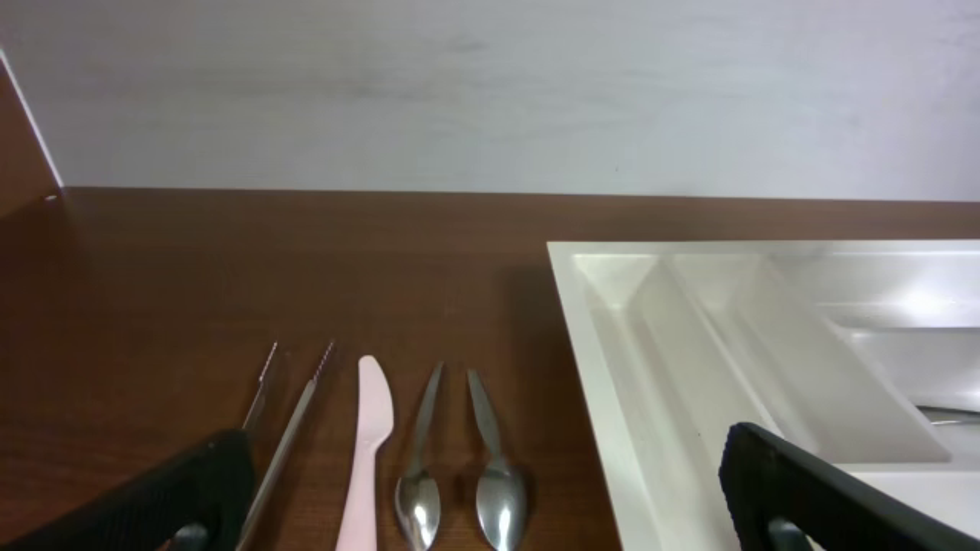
Q: Which way do you tap the spoon seen at (x=501, y=496), right or left in this view, to close the gap between it and the thin metal utensil seen at (x=291, y=430)?
A: left
Q: Suppose the picture is mirrored left-to-right. Is the thin metal utensil seen at (x=291, y=430) then to the left or right of the spoon seen at (x=501, y=496)?
A: right
